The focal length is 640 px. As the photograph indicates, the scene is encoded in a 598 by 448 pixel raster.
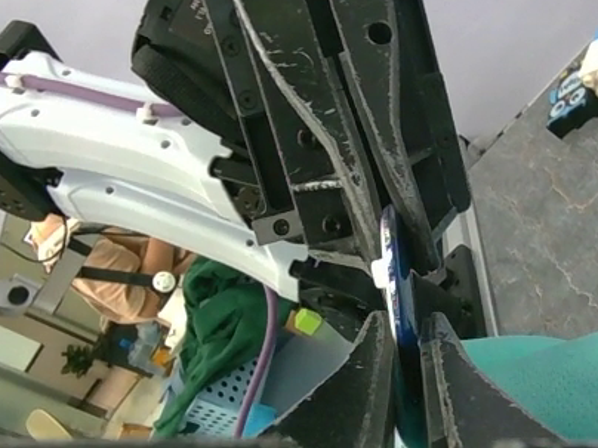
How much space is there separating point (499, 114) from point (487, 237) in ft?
0.72

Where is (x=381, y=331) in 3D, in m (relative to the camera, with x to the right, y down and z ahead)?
(0.017, 0.021, 0.125)

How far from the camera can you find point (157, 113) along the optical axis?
0.40 metres

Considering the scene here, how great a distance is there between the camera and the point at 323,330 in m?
0.81

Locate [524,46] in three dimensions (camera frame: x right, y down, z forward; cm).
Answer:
(24.8, -19.6, 67.9)

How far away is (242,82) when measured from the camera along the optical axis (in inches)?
8.83

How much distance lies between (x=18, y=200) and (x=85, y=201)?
45 mm

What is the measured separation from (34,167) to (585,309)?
0.38 metres

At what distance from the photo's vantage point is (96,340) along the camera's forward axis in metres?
5.72

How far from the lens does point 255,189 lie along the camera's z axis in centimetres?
36.3

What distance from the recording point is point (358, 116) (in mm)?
178

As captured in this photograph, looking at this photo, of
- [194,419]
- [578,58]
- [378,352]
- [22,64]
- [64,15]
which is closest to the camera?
[378,352]

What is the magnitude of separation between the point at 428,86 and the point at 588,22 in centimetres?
53.5

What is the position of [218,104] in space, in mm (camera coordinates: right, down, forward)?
(-36, -56, 316)

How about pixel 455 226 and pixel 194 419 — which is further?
pixel 194 419

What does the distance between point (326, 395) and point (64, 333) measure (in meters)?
5.94

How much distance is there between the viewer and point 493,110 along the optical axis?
2.380 feet

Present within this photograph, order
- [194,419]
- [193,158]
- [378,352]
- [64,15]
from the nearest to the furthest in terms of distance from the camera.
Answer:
[378,352]
[193,158]
[64,15]
[194,419]

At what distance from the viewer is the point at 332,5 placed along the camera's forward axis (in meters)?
0.20

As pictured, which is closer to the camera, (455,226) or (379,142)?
(379,142)

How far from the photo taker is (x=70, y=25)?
0.75 metres

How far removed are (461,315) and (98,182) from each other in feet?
0.94

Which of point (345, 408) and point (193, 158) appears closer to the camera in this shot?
point (345, 408)
